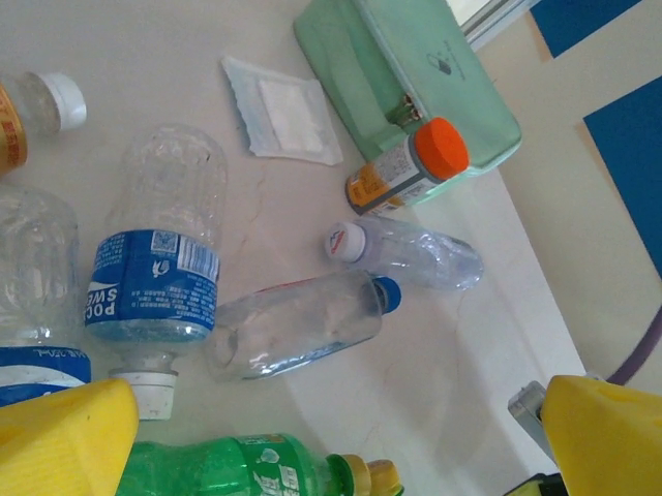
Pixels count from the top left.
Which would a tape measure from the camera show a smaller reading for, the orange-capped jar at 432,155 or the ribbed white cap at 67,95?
the ribbed white cap
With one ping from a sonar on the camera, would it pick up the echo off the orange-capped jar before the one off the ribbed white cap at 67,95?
no
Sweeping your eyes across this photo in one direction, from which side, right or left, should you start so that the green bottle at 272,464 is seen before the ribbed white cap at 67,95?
right
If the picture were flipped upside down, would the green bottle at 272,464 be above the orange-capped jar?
yes
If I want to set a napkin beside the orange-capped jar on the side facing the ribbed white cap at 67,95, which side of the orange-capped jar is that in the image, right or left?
left
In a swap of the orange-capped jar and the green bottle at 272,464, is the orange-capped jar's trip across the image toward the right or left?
left
